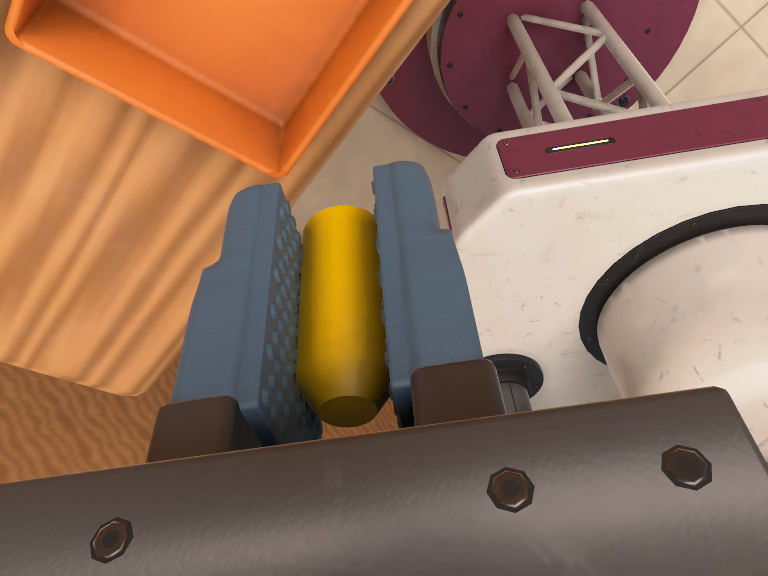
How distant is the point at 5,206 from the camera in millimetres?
333

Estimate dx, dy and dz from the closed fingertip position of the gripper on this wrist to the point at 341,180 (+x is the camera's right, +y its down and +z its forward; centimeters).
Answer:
(-8.1, -21.6, 111.6)

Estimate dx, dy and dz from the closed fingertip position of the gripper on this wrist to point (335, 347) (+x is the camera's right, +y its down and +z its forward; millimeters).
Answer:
(1, 20, -33)

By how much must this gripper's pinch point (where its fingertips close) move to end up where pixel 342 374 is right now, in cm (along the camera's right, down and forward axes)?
(0.2, 2.4, -3.4)

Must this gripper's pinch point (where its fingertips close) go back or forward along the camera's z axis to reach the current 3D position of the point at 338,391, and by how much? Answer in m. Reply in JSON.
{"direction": "back", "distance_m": 0.035}

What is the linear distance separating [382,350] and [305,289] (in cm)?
2.1

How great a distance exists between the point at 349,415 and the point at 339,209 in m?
0.044

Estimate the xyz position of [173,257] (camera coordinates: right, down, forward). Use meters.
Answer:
(-0.131, -0.019, 0.368)

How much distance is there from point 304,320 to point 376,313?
0.51 inches

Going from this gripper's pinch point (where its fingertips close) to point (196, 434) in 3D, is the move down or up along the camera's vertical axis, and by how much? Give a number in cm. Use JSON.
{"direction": "down", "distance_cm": 2.9}

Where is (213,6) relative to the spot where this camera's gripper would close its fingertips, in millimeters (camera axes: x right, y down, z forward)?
(-66, -113, 127)

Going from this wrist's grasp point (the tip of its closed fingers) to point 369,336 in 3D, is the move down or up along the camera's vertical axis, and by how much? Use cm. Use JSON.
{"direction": "down", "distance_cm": 1.8}

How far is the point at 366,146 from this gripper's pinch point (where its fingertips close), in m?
1.094

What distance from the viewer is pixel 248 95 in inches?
11.38

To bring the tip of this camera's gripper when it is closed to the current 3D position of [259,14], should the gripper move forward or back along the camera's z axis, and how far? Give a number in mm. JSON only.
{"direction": "forward", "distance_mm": 131}

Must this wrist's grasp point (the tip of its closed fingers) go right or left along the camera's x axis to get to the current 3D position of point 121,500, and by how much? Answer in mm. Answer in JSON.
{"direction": "left", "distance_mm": 21}

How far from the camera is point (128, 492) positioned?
0.068 meters

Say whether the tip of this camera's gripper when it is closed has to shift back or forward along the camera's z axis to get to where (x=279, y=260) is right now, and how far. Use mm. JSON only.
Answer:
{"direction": "back", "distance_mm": 24}

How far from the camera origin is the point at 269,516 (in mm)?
63

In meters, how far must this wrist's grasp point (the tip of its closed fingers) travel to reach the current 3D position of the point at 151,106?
0.161
